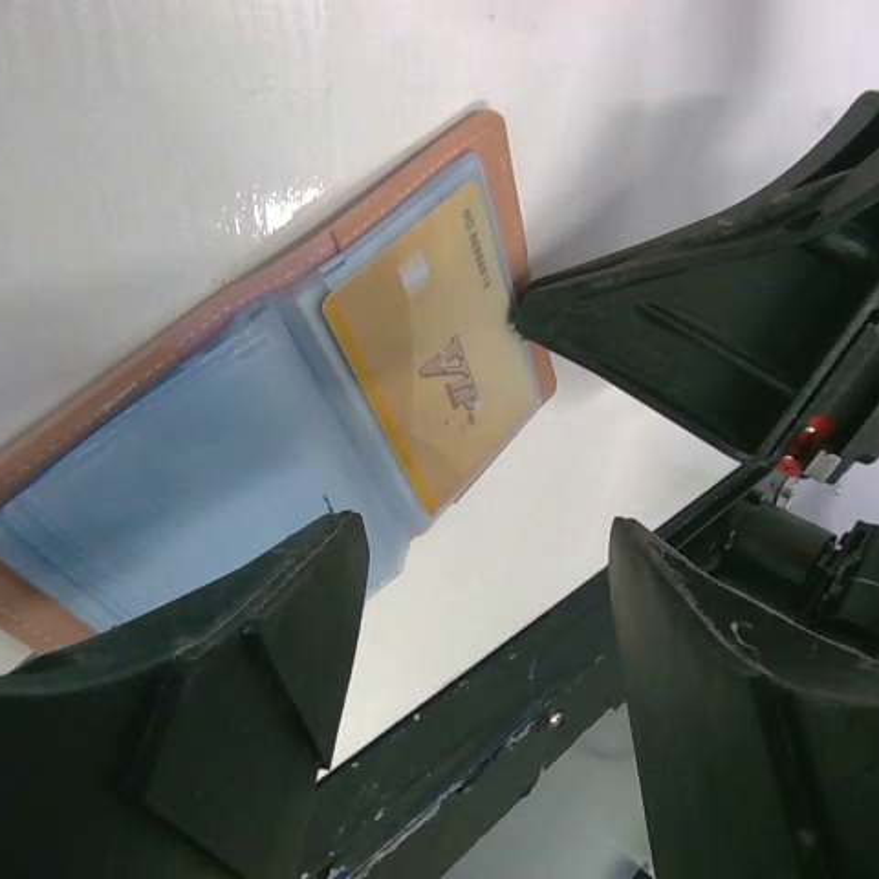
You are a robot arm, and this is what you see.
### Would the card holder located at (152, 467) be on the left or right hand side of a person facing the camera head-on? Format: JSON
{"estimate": "right"}

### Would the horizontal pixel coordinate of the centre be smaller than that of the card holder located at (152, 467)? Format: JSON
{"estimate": "no"}

